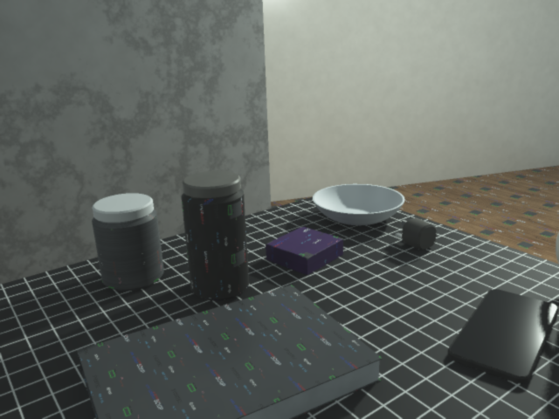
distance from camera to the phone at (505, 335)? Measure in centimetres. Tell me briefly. I'd say 53.3 centimeters.
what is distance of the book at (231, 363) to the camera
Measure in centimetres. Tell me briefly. About 47.6 centimeters.
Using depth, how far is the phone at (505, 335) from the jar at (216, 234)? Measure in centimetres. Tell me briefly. Somewhere around 33.2 centimeters.
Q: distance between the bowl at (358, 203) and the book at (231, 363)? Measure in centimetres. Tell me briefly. Around 50.8 centimeters.
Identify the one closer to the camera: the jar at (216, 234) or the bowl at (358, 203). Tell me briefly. That would be the jar.
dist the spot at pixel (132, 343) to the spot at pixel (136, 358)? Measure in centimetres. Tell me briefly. Estimated: 2.7 centimeters.
